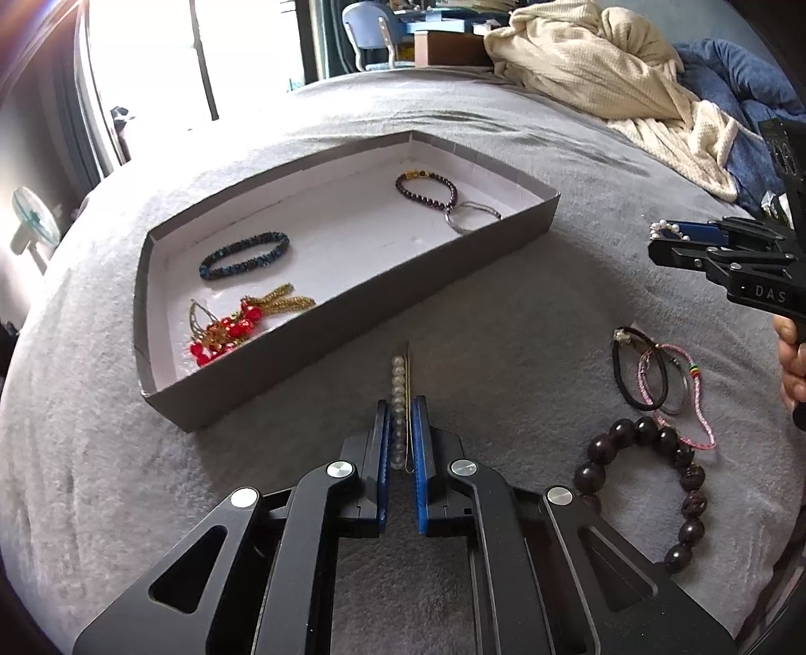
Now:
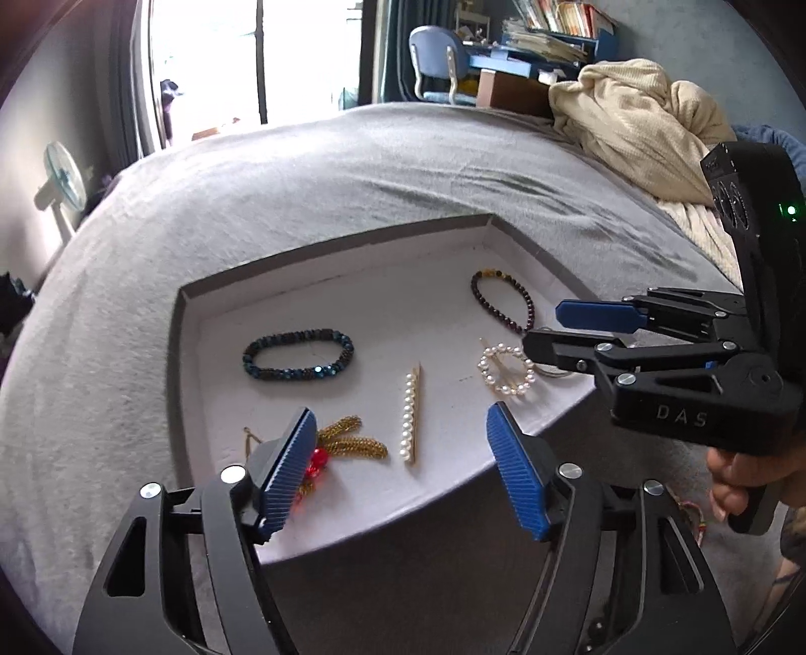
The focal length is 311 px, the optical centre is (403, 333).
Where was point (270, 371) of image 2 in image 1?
[219, 270]
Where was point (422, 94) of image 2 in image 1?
[364, 68]
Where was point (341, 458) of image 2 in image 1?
[275, 315]
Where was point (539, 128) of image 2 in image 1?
[479, 75]
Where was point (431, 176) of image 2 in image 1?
[366, 123]
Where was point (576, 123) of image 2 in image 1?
[514, 65]
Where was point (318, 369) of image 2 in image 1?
[257, 258]
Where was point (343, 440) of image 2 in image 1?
[276, 302]
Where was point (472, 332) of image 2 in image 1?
[397, 214]
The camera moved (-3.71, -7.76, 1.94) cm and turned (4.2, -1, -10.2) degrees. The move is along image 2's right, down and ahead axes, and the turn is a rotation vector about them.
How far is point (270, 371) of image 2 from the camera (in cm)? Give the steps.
Match in image 1: (219, 270)
Lens distortion: too large to triangulate
Depth by eye ≈ 18.0 cm
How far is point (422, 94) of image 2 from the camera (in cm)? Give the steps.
Match in image 1: (364, 68)
Lens distortion: too large to triangulate
Depth by eye ≈ 121.6 cm
